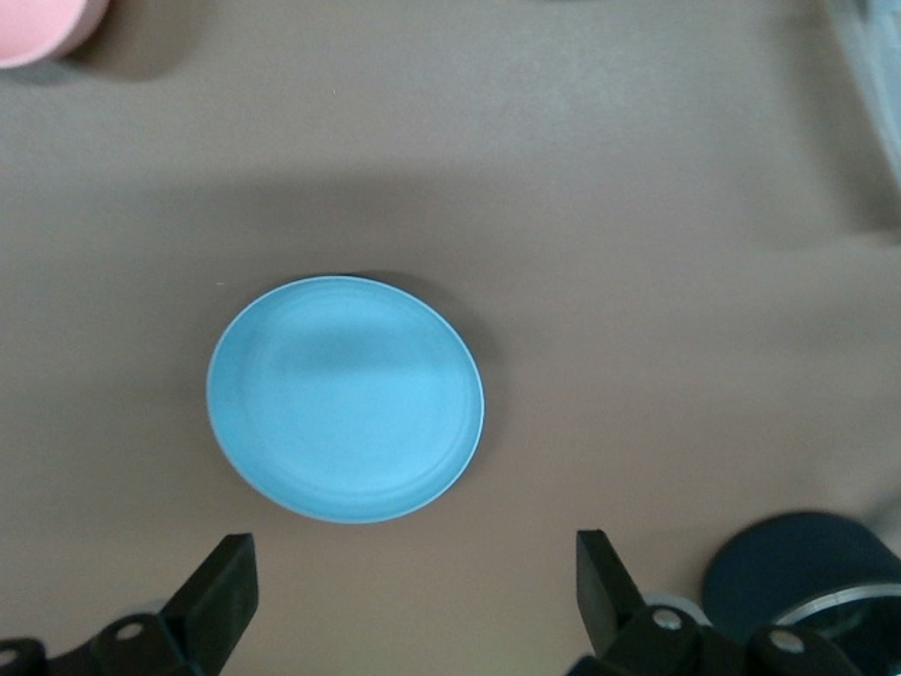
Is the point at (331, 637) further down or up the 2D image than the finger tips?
The point at (331, 637) is further down in the 2D image.
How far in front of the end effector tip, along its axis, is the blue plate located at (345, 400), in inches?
Approximately 9.8 in.
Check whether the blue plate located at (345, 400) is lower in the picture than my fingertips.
No.
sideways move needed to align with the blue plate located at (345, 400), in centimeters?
Around 6.9 cm to the left.
